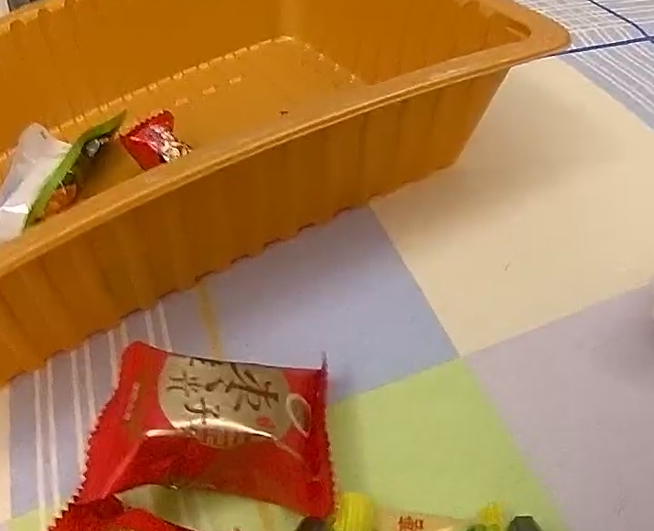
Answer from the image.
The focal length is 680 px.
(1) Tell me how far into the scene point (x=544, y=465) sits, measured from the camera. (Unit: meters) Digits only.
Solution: 0.175
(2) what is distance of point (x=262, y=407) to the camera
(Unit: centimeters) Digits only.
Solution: 16.6
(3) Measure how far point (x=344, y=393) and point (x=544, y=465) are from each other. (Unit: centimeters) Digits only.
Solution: 6.3
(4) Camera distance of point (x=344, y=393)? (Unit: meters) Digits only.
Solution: 0.202
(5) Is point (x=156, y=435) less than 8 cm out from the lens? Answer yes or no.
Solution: no
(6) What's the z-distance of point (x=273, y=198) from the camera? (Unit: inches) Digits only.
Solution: 9.0
